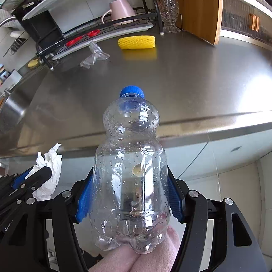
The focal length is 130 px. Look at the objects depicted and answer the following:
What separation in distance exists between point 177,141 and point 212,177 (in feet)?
2.810

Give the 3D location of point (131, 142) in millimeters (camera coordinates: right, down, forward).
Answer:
(-3, 5, 97)

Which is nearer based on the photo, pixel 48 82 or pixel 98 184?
pixel 98 184

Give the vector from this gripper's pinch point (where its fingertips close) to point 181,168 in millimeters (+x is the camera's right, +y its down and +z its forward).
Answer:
(180, 85, 332)

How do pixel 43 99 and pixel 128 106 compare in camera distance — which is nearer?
pixel 128 106

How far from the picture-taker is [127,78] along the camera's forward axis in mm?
219

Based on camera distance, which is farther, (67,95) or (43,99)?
(43,99)

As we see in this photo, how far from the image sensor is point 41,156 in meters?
0.149

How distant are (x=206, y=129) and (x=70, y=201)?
0.162 metres

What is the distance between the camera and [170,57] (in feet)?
0.750

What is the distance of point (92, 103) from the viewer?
0.208m

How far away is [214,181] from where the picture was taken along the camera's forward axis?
2.523 ft

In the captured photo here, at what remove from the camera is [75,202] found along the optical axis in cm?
6.7

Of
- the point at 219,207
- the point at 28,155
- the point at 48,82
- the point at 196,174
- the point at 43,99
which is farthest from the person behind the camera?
the point at 196,174

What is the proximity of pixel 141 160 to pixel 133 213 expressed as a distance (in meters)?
0.037

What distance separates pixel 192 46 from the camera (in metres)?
0.241

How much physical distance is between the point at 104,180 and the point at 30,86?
811 millimetres

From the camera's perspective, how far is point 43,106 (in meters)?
0.251

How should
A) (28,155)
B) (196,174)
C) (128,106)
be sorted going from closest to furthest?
(128,106)
(28,155)
(196,174)

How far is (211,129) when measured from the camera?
0.146 metres

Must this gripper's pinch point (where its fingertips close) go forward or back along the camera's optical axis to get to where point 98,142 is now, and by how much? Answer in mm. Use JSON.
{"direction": "forward", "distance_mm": 42}

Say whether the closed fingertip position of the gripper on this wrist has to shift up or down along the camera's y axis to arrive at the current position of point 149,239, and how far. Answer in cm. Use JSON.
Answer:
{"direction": "down", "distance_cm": 3.4}

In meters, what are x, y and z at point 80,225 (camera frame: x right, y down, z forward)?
(-0.448, 0.742, 0.799)

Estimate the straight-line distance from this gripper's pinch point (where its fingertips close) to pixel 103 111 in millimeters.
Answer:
111

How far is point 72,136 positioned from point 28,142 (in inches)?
5.29

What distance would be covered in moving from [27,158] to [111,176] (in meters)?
0.252

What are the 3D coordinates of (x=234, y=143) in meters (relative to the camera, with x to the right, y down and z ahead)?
(0.258, 0.018, 0.261)
